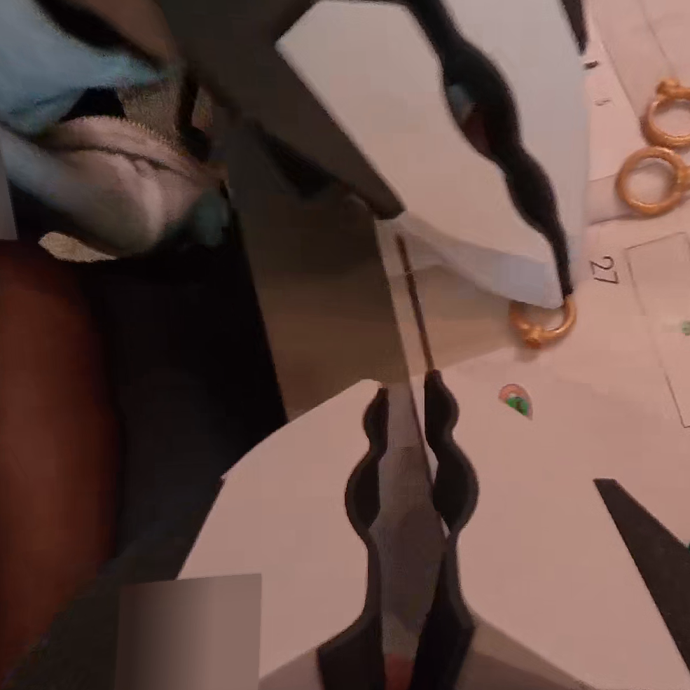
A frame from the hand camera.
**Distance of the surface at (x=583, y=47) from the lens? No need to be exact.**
~14 centimeters.

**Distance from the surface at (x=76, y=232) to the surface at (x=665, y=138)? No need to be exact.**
~22 centimeters.

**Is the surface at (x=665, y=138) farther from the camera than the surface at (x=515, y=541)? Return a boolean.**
True

